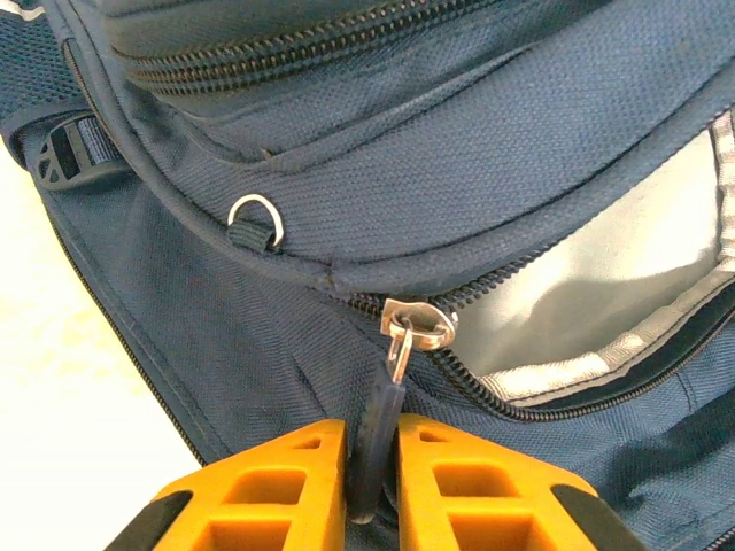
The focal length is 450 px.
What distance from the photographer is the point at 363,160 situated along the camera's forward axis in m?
0.082

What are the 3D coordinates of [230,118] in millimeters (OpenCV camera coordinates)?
(-27, -32, 91)

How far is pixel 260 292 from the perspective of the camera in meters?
0.125

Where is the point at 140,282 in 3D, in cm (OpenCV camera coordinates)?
(-8.0, 0.3, 16.0)

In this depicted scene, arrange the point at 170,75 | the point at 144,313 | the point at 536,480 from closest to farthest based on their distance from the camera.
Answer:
the point at 536,480 → the point at 170,75 → the point at 144,313

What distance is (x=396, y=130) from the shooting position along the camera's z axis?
0.079 metres

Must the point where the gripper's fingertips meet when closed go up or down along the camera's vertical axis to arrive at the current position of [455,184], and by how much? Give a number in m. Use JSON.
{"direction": "up", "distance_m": 0.050}

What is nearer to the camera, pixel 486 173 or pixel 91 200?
pixel 486 173

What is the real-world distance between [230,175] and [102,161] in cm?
9.5

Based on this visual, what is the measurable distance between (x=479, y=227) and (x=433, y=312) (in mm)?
17

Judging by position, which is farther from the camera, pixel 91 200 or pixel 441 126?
pixel 91 200

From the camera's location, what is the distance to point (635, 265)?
189mm

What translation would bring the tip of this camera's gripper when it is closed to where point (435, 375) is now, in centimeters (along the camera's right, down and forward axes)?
(1.4, -1.2, 0.7)

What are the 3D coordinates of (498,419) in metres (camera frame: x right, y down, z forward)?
(0.034, 0.036, 0.113)

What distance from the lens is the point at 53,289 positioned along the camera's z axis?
0.667ft

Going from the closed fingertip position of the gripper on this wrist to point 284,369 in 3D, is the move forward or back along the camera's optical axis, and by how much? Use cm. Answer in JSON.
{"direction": "forward", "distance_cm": 3.2}

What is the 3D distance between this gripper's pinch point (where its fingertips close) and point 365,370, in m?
0.015

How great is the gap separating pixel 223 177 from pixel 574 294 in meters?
0.144

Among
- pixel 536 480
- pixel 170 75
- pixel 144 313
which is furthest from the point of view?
pixel 144 313

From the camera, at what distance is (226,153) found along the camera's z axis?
3.88 inches

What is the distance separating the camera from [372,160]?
81 millimetres

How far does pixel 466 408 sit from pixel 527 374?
0.064 m

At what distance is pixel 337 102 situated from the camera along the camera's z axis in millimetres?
80

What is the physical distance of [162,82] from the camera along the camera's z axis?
0.093 m

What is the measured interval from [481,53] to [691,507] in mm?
181

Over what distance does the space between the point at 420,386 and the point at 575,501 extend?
0.145 ft

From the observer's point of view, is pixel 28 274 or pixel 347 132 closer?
pixel 347 132
